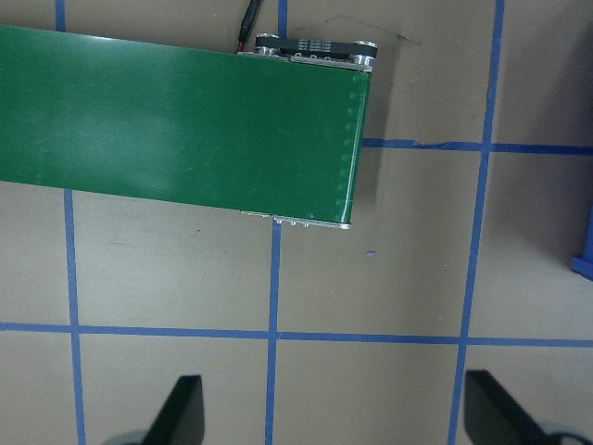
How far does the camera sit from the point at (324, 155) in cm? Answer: 42.5
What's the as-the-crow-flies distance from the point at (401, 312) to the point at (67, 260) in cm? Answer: 41.3
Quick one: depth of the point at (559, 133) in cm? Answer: 49.6
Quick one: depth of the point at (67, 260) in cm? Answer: 51.5
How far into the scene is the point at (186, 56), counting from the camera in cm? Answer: 41.0
